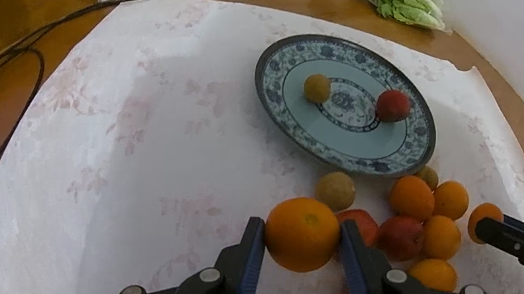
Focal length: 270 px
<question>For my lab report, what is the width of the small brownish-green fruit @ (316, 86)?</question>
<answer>0.9 inches</answer>
